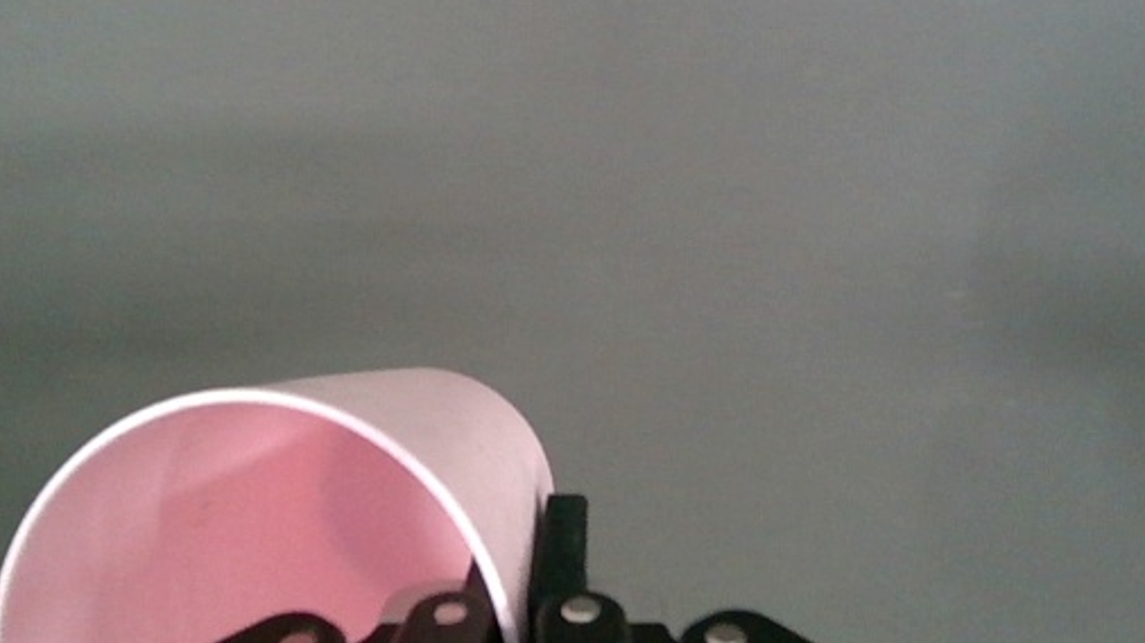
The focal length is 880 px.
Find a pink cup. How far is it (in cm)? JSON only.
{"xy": [256, 530], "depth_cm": 18.1}
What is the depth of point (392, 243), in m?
0.524
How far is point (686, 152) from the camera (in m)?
0.505
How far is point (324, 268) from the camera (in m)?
0.530
